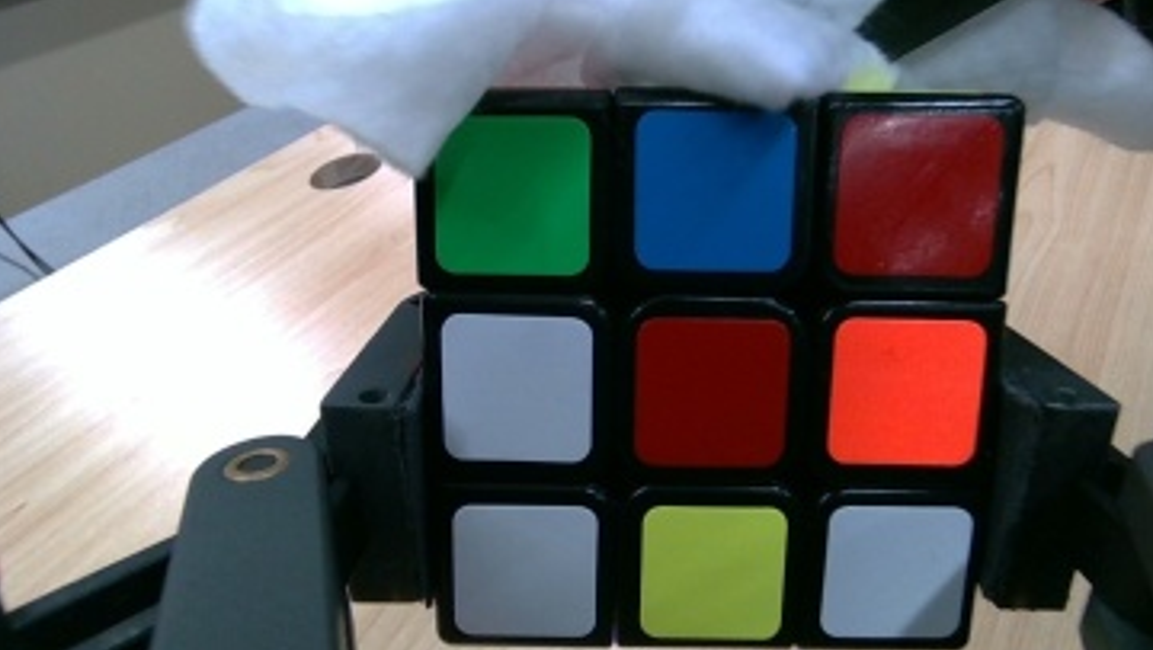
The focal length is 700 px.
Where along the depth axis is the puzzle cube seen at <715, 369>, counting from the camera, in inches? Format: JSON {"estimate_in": 3.0}
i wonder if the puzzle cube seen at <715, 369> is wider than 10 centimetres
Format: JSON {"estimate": false}
